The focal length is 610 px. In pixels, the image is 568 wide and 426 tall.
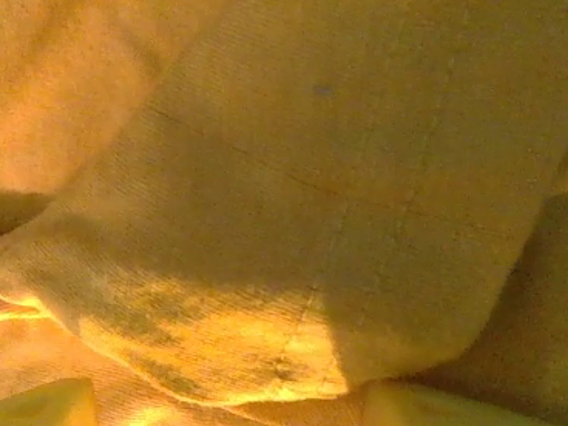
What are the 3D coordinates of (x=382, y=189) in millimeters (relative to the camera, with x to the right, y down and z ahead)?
(14, -3, 87)

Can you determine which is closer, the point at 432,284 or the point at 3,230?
the point at 432,284

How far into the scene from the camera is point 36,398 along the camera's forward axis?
0.267ft

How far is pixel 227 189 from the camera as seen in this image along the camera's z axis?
9.3 centimetres

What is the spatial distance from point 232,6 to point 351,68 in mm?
20

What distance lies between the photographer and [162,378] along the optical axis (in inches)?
3.85

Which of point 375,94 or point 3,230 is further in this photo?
point 3,230

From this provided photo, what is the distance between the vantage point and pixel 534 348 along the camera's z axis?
0.088m

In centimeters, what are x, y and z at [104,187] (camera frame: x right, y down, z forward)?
(-3.0, -0.4, 9.9)

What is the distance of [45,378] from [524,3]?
4.39 inches

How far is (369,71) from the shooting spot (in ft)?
0.276

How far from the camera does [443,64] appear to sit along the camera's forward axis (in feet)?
0.269

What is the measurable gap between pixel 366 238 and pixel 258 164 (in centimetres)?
1.9

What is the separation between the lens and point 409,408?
8.1 cm

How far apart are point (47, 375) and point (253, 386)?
54 millimetres

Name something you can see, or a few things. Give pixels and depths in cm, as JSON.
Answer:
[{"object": "t-shirt", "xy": [341, 118], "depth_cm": 8.6}]

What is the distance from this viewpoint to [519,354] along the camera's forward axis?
0.290 ft
